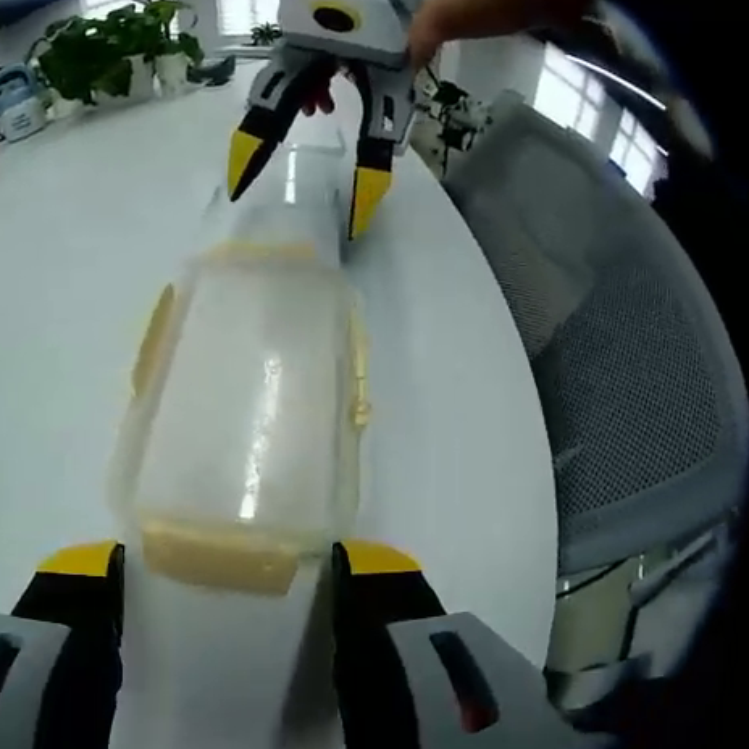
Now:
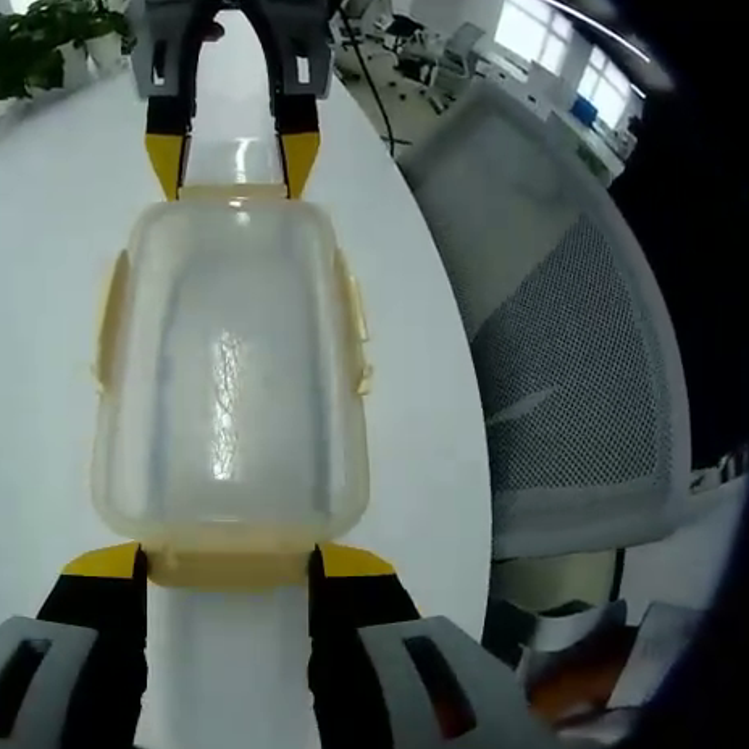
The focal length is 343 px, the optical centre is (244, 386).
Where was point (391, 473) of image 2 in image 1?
[453, 457]
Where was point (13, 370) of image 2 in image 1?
[24, 303]
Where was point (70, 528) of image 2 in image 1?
[33, 475]
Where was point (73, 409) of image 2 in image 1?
[77, 342]
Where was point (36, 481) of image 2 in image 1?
[11, 416]
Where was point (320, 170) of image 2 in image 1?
hidden
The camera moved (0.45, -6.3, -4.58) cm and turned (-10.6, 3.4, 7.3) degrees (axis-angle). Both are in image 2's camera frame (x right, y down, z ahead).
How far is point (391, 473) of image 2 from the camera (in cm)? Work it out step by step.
Match in image 1: (453, 457)
Lens distortion: too large to triangulate
Depth ~ 20.6 cm
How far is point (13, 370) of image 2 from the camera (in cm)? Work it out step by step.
Match in image 1: (24, 303)
Lens distortion: too large to triangulate
Depth ~ 23.3 cm
